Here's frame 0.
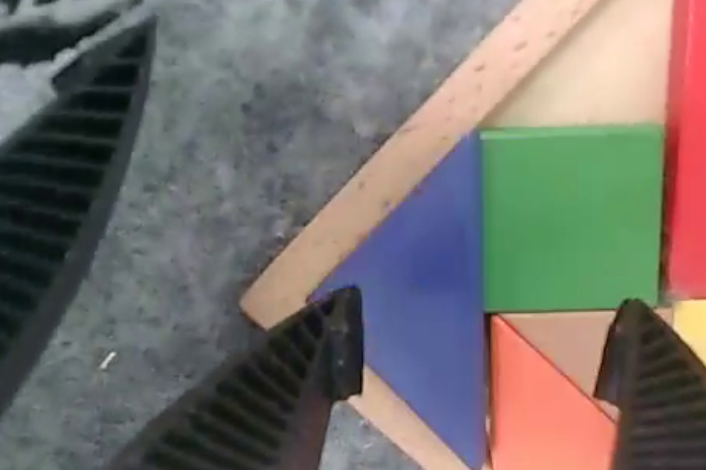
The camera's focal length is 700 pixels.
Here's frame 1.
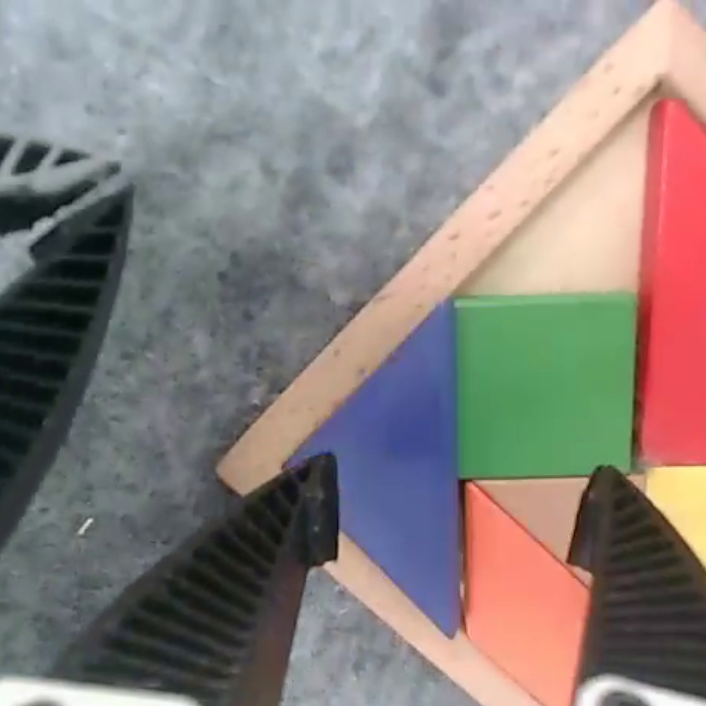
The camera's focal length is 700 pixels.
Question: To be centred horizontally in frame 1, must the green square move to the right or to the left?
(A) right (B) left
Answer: B

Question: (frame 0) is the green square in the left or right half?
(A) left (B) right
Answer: B

